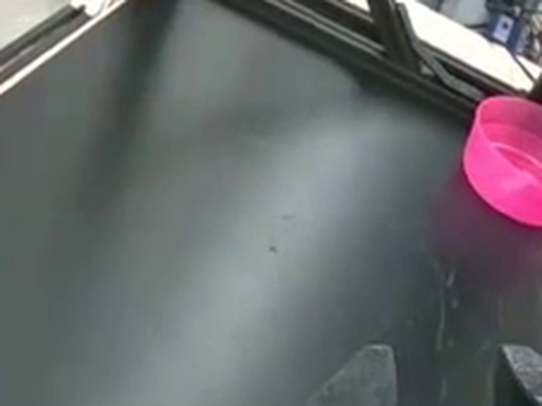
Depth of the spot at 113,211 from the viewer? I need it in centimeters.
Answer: It's 47.5 cm away.
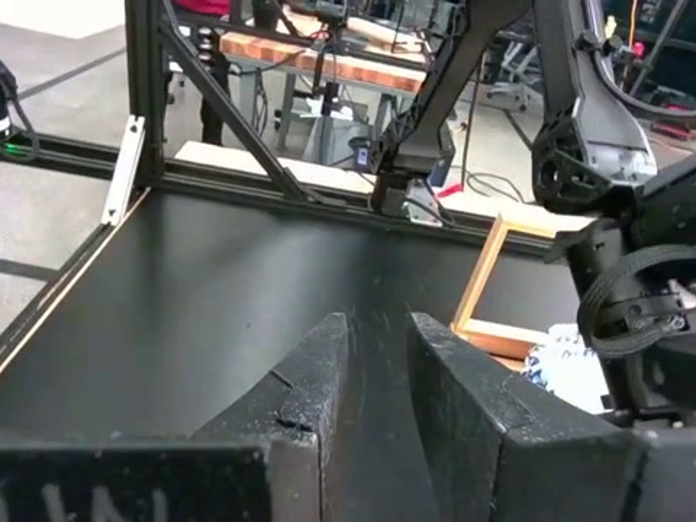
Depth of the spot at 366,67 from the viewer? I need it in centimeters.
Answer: It's 181.7 cm away.
